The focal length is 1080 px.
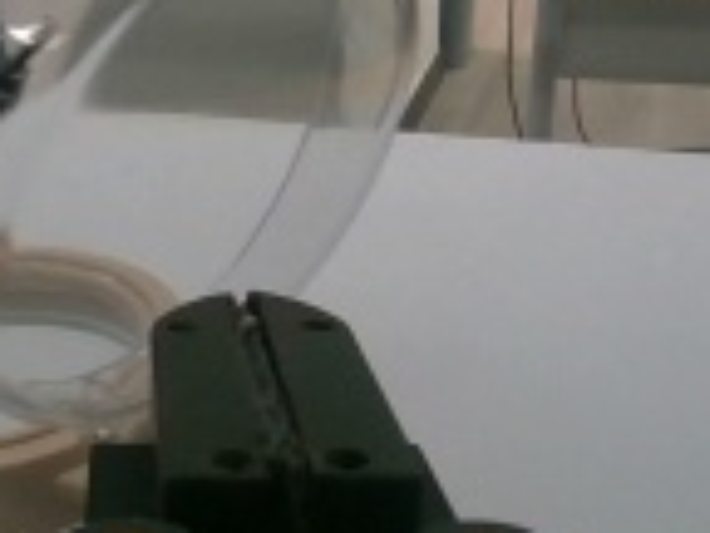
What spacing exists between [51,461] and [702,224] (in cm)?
34.1

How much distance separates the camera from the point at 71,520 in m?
0.165

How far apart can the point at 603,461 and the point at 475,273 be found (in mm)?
112

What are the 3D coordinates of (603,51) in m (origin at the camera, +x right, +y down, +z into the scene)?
(0.372, -0.330, 1.775)

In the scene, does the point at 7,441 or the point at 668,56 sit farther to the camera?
the point at 668,56

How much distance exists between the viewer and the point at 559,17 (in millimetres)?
1763

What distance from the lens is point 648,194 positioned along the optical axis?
47.3 cm

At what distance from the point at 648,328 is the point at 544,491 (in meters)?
0.096

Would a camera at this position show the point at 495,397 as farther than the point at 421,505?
Yes

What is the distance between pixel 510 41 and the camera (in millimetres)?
2629

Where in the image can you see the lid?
[145, 101]

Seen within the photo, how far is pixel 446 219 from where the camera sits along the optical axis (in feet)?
1.477

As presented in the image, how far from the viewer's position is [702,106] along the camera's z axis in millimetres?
2413

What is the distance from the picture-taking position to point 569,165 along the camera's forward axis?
502 mm

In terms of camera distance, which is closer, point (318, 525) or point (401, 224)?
point (318, 525)

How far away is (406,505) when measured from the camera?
0.274 ft

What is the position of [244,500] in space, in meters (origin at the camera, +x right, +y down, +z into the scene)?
(-0.009, 0.018, 0.082)

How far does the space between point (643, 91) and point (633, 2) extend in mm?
786
